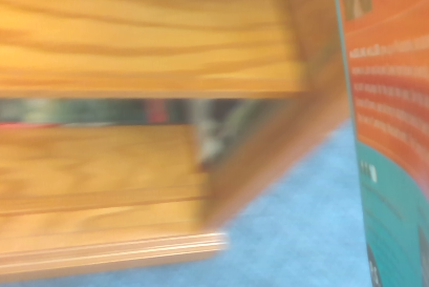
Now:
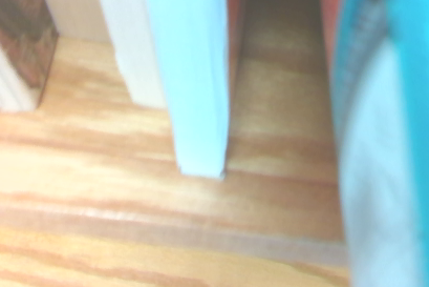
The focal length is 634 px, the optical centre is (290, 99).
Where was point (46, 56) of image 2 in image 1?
out of view
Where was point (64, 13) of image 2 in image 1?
out of view
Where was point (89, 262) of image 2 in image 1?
out of view
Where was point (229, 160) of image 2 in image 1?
out of view
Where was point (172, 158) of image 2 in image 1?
out of view
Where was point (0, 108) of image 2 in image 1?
out of view
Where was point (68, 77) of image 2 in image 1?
out of view
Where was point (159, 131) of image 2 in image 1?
out of view
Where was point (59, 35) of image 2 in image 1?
out of view
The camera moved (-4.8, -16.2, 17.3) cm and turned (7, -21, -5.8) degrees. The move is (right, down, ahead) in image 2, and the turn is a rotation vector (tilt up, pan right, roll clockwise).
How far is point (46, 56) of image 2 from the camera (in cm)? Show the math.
Same point in image 1: out of view, so can't triangulate
Depth by eye ≈ 18.9 cm
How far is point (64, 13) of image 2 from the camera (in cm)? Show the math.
Same point in image 1: out of view, so can't triangulate
Depth by eye ≈ 18.8 cm
